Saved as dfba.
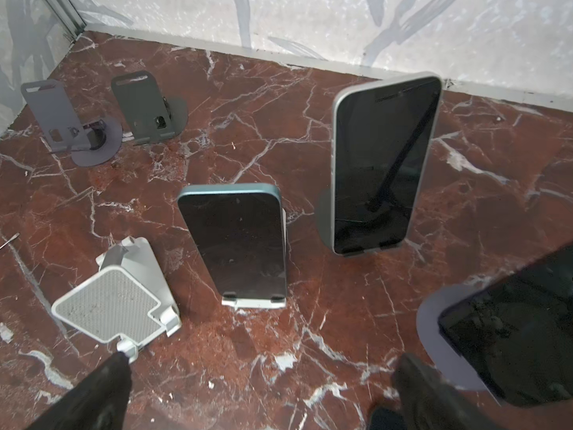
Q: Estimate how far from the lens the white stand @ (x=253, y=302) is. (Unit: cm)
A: ~28.1 cm
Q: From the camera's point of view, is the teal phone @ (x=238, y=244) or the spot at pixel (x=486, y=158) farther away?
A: the spot at pixel (x=486, y=158)
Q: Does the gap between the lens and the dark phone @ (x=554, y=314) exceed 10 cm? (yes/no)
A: yes
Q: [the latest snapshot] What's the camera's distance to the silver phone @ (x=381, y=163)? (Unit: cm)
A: ~20.9 cm
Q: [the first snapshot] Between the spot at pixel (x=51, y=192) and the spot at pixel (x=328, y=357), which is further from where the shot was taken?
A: the spot at pixel (x=51, y=192)
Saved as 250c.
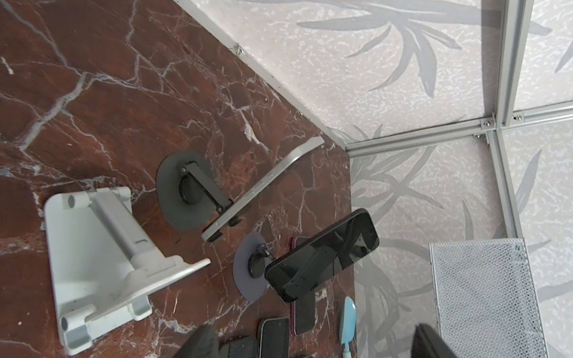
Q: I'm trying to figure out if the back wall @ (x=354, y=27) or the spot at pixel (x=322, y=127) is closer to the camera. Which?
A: the back wall @ (x=354, y=27)
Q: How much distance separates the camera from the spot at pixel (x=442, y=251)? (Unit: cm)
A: ~65.8 cm
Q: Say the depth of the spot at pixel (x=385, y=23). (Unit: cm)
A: ~46.6 cm
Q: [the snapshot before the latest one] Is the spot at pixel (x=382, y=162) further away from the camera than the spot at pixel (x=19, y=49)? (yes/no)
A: no
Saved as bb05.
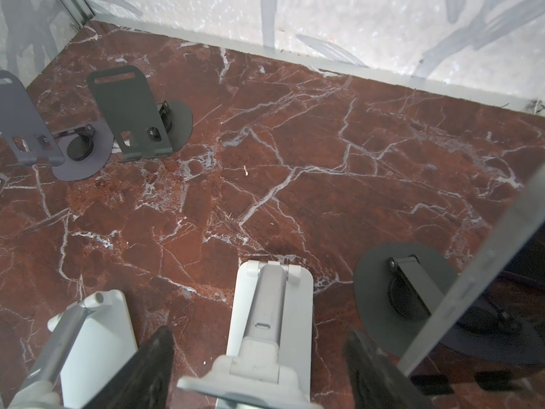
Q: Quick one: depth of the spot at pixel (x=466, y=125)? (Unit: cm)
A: ~24.6 cm
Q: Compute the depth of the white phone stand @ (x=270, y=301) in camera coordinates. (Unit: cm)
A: ~15.2 cm
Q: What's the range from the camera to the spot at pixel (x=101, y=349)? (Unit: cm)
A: ~18.4 cm
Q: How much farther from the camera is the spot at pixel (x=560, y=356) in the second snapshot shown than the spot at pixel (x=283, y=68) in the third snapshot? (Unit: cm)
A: 29.4 cm
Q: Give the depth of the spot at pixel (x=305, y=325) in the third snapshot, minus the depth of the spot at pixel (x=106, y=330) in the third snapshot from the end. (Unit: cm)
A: -5.4 cm
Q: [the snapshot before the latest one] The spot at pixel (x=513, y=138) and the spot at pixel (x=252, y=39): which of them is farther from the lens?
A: the spot at pixel (x=513, y=138)
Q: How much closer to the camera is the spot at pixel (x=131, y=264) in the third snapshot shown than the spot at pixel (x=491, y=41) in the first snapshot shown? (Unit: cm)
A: 13.9 cm
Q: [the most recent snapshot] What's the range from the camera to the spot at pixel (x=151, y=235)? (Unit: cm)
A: ~22.9 cm
